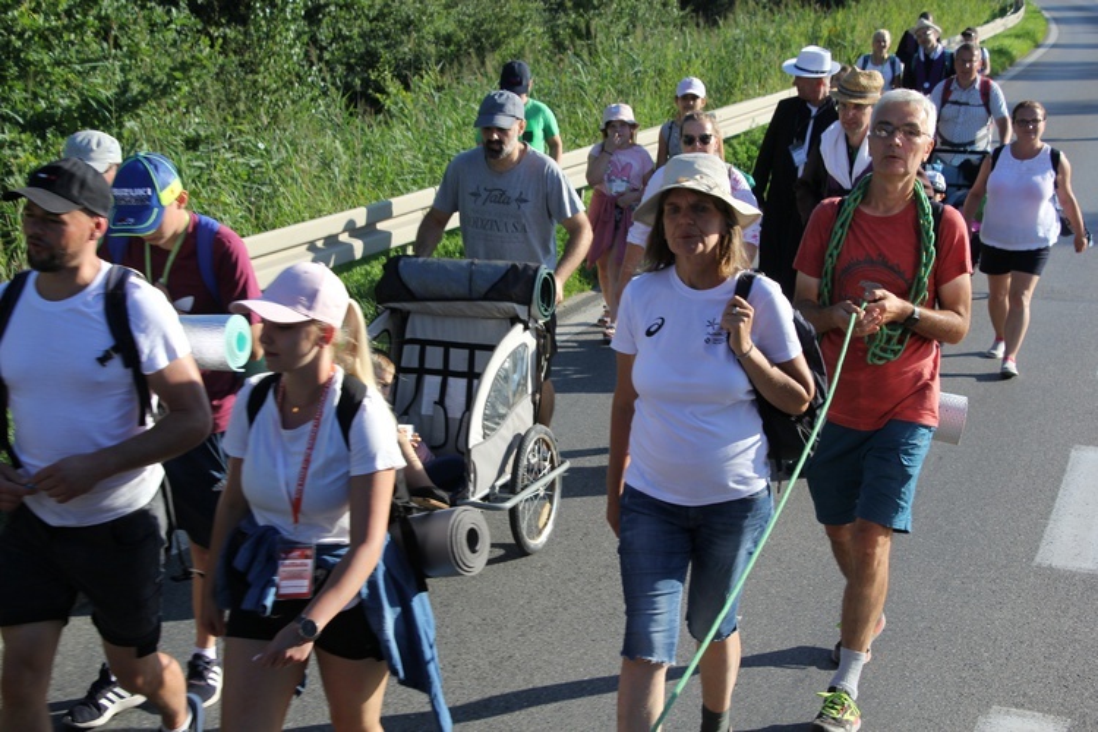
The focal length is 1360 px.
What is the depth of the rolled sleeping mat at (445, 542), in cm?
369.3
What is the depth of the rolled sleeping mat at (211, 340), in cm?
432.4
